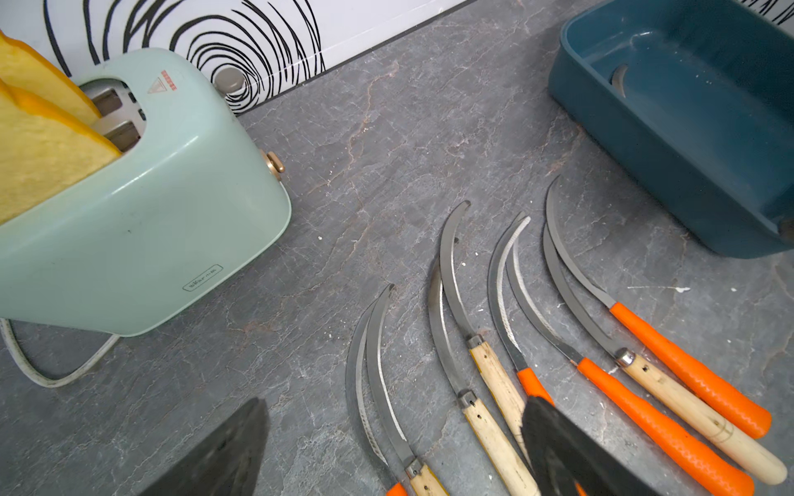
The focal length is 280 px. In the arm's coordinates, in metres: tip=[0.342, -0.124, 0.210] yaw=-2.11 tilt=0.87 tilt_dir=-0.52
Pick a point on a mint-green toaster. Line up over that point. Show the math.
Mint-green toaster: pixel (114, 253)
Where the gripper would land: (399, 386)
Error right in the image ≈ -0.212 m
Error up in the image ≈ 0.089 m
Image right, in the arm's axes = (cos(yaw), sin(yaw)) = (cos(-2.11), sin(-2.11)) = (-0.513, -0.858)
Image up, in the arm's axes = (-sin(yaw), cos(yaw)) = (0.858, -0.513)
Move = error right × image right + error up × image up = -0.212 × (-0.513, -0.858) + 0.089 × (0.858, -0.513) = (0.185, 0.136) m
Goal = tip + move = (0.342, -0.124) + (0.185, 0.136) = (0.527, 0.012) m
Distance to move = √(0.185² + 0.136²) = 0.230 m
Lined up before moving (within 0.02 m)? 0.230 ≥ 0.02, so no
